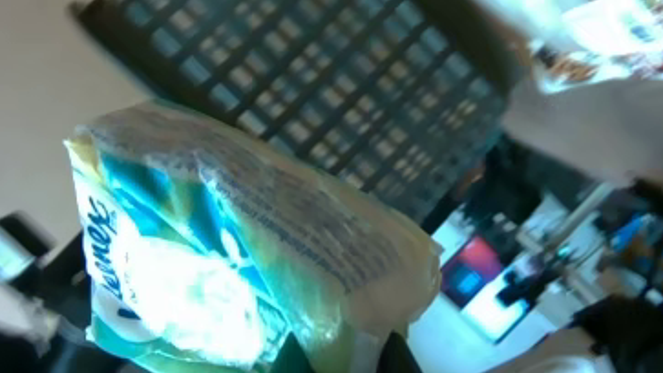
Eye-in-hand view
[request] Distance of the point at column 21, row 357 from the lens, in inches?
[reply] 18.8in.
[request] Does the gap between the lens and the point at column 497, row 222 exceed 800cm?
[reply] No.
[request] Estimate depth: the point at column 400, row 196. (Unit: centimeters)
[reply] 62.1cm.
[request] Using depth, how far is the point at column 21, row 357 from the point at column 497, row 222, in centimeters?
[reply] 341.4cm.
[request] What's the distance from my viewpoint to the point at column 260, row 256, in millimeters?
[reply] 89mm.
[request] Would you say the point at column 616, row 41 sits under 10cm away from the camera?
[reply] No.
